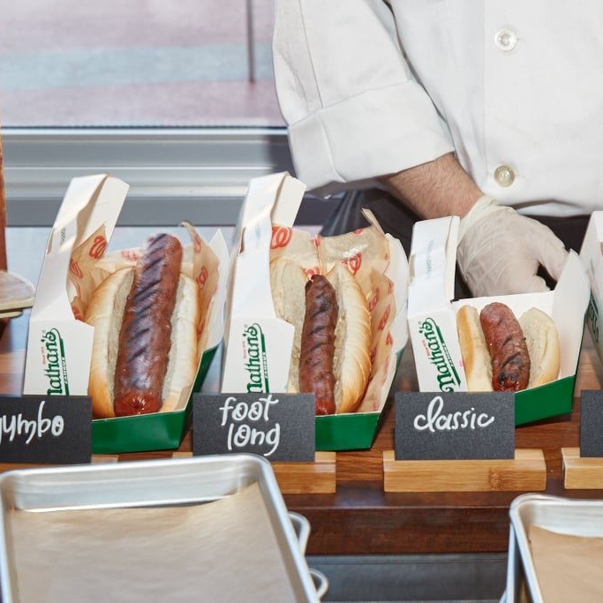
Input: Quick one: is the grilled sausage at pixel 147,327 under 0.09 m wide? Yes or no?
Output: yes
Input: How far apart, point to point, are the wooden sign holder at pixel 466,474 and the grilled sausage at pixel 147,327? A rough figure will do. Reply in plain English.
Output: The distance is about 0.3 m.
